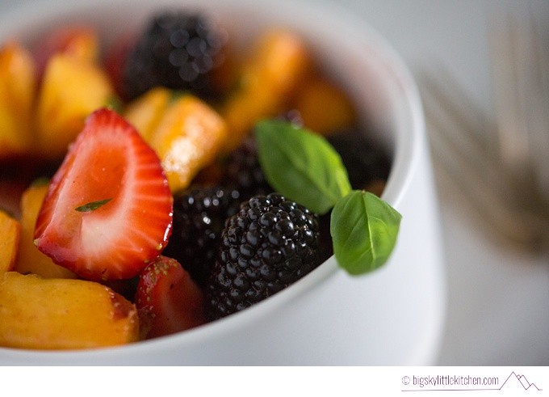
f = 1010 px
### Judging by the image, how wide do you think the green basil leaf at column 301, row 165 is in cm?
1.6 cm

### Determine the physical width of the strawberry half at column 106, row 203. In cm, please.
2.6 cm

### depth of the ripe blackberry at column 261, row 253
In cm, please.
19.9 cm

